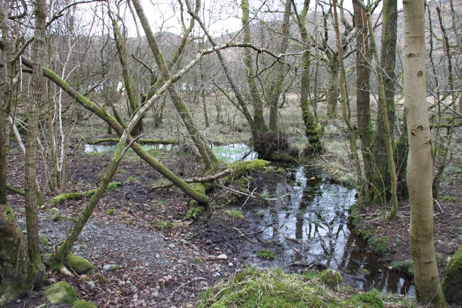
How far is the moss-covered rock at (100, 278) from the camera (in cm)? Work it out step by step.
Edge pixels: (94, 274), (108, 282)
Actual size ≈ 20.7 cm
Size in pixels = sqrt((108 - 94)^2 + (282 - 274)^2) = 16 px
Focal length ≈ 300 px
Distance from the camera = focal length * actual size / size in pixels = 300 * 20.7 / 16 = 388.1 cm
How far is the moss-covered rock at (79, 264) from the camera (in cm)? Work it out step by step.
Edge pixels: (69, 254), (87, 271)
Actual size ≈ 31.9 cm
Size in pixels = sqrt((87 - 69)^2 + (271 - 254)^2) = 25 px
Distance from the camera = focal length * actual size / size in pixels = 300 * 31.9 / 25 = 382.8 cm
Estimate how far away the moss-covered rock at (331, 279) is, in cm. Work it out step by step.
Edge pixels: (318, 278), (342, 278)
Actual size ≈ 27.6 cm
Size in pixels = 342 - 318 = 24 px
Distance from the camera = focal length * actual size / size in pixels = 300 * 27.6 / 24 = 345.0 cm
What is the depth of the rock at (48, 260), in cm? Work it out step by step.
Edge pixels: (47, 252), (47, 267)
Actual size ≈ 17.2 cm
Size in pixels = 267 - 252 = 15 px
Distance from the camera = focal length * actual size / size in pixels = 300 * 17.2 / 15 = 344.0 cm
